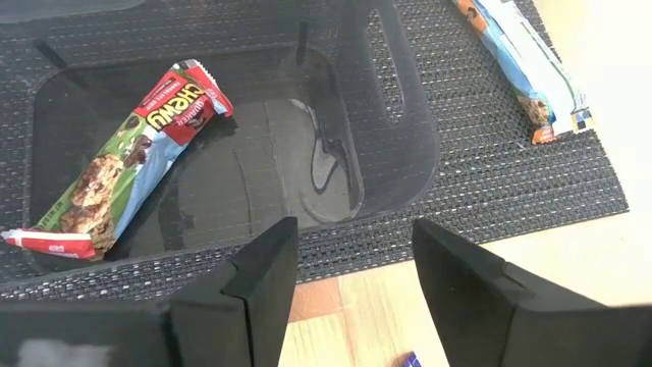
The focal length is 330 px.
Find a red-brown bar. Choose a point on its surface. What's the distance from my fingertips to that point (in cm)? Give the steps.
Where the fingertips would meet: pixel (358, 238), depth: about 10.9 cm
Red-brown bar: pixel (121, 153), depth: about 15.6 cm
Forward = object depth - fingertip depth = 15.6 - 10.9 = 4.7 cm
Right of the fingertips: about -10.8 cm
Down from the fingertips: about -3.2 cm
Straight-line distance = sqrt(forward^2 + right^2 + down^2) = sqrt(4.7^2 + (-10.8)^2 + (-3.2)^2) = 12.2 cm
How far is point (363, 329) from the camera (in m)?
0.172
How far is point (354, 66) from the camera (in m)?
0.216
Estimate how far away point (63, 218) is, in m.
0.150
